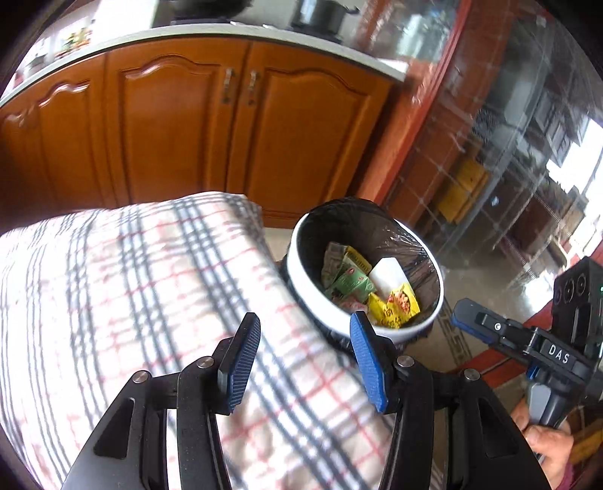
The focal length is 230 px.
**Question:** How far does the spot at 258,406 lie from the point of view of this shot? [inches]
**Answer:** ~6.1 in

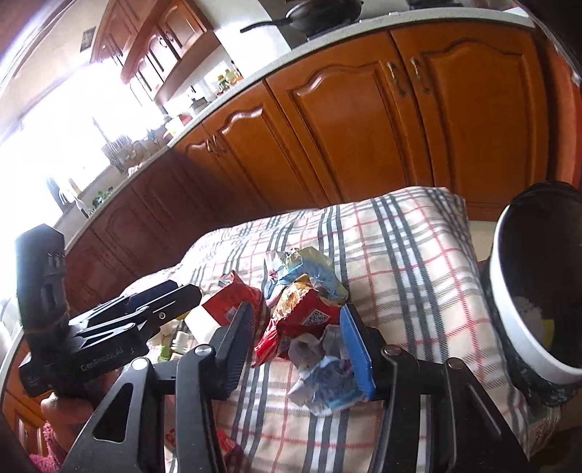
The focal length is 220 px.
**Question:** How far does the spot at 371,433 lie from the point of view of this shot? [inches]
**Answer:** ~4.1 in

